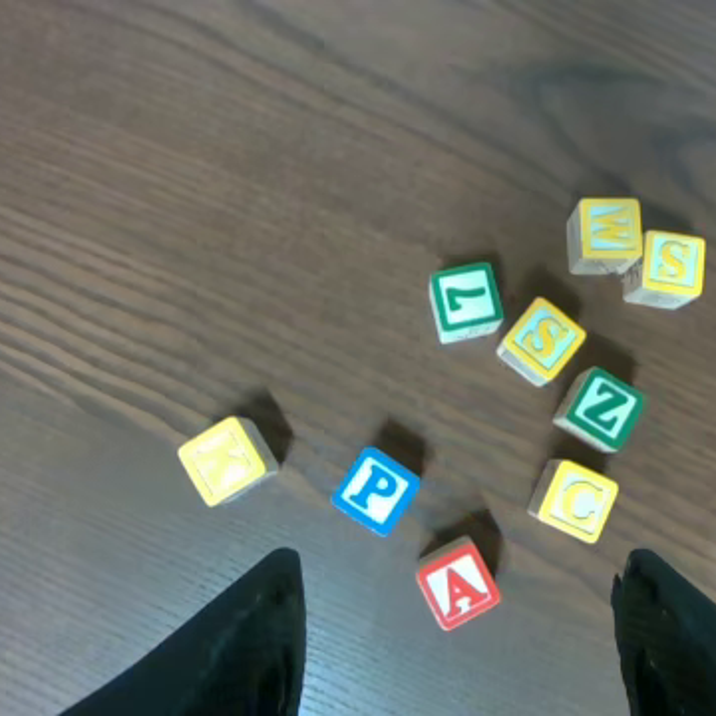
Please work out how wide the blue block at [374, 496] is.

approximately 3.0 centimetres

